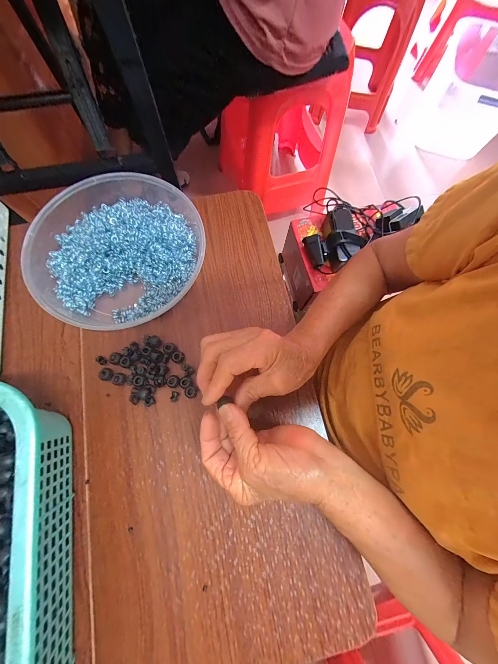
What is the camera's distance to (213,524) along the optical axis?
0.863 ft

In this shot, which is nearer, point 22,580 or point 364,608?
point 22,580

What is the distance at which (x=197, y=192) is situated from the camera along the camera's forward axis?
43.65 inches

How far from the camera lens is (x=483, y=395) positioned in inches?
6.60

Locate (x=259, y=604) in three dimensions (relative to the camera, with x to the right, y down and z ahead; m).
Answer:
(0.011, 0.286, 0.247)

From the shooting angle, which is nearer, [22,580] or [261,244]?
[22,580]

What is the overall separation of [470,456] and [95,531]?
1.194ft

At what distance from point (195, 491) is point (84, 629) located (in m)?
0.160

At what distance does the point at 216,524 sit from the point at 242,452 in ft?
0.449

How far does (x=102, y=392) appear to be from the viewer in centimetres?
29.5

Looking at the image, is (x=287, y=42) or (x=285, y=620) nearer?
(x=285, y=620)

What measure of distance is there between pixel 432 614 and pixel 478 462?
0.500 ft

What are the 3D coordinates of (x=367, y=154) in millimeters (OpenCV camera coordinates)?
(596, -898, 1186)

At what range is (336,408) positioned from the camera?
312 millimetres

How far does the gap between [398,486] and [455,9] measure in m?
2.475

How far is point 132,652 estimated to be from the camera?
0.231 meters

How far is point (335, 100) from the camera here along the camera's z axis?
643 millimetres

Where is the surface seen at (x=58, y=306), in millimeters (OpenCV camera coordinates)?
(-242, -33, 299)

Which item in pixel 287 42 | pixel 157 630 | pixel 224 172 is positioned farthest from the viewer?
pixel 224 172

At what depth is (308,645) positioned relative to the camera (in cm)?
23.8

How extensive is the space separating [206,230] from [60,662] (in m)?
0.487

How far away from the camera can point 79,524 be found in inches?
10.18

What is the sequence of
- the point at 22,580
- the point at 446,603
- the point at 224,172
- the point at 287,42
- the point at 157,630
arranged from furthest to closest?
the point at 224,172 → the point at 287,42 → the point at 157,630 → the point at 446,603 → the point at 22,580
